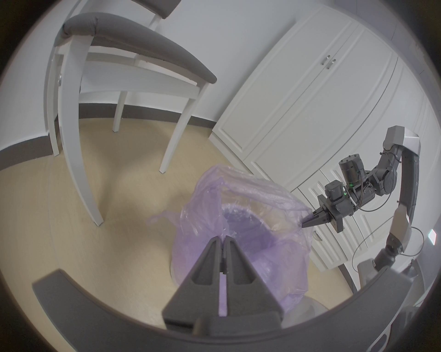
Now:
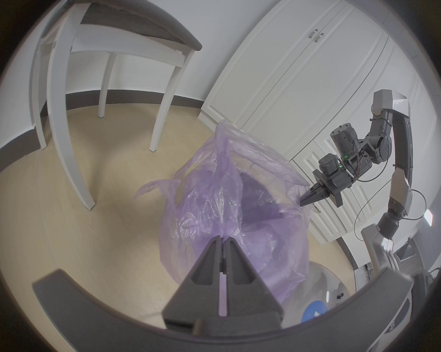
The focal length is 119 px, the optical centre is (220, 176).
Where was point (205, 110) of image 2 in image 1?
[216, 132]
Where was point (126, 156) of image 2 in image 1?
[136, 176]
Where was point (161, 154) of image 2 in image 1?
[170, 176]
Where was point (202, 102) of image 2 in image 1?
[214, 122]
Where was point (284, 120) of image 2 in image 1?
[292, 149]
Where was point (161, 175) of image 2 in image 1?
[168, 198]
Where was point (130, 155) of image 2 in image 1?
[140, 175]
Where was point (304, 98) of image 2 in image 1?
[313, 127]
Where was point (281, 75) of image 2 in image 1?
[292, 104]
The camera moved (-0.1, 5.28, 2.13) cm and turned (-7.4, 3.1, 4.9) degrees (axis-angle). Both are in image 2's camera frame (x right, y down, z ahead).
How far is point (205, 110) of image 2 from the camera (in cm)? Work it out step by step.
Same point in image 1: (216, 132)
Lens distortion: too large to triangulate
Estimated depth: about 90.0 cm
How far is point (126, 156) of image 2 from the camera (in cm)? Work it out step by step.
Same point in image 1: (136, 176)
Lens distortion: too large to triangulate
Estimated depth: about 38.1 cm
